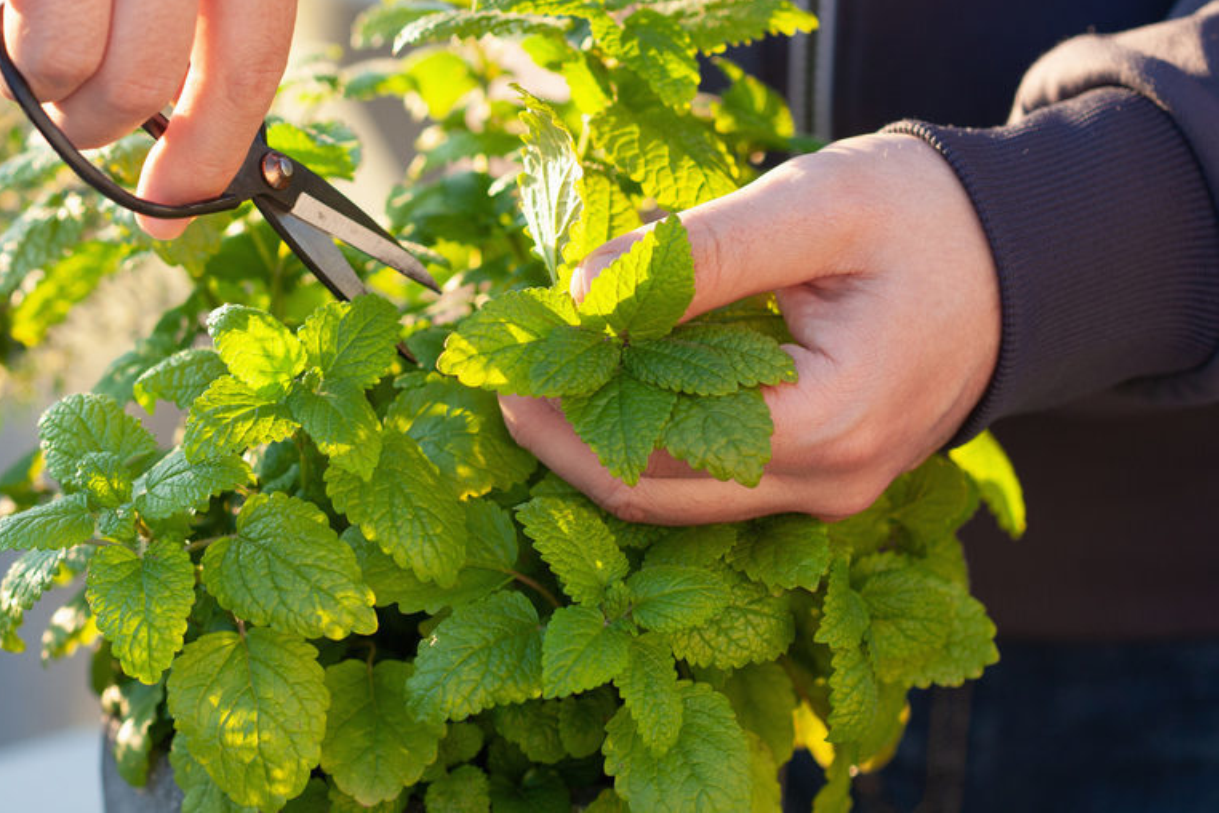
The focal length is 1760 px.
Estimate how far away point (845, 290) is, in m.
0.381
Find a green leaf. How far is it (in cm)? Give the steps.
Location: (547, 181)
Opposite edges: (538, 100), (555, 279)
Span in the image = sqrt((555 - 538)^2 + (279 - 100)^2) = 180 px
Physical span: about 3.9 cm
Distance = focal length * physical span / span in the image = 1760 * 3.9 / 180 = 38.1 cm
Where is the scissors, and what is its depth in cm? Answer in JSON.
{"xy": [253, 184], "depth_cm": 39.2}
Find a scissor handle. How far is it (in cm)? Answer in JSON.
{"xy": [56, 136], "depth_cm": 36.2}
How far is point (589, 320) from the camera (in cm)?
36.4
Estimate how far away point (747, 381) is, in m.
0.350
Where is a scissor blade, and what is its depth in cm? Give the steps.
Location: (362, 239)
Opposite edges: (295, 202), (440, 288)
Span in the image = sqrt((440 - 295)^2 + (288 - 202)^2) = 169 px
Physical span: about 3.9 cm
Distance = focal length * physical span / span in the image = 1760 * 3.9 / 169 = 40.6 cm
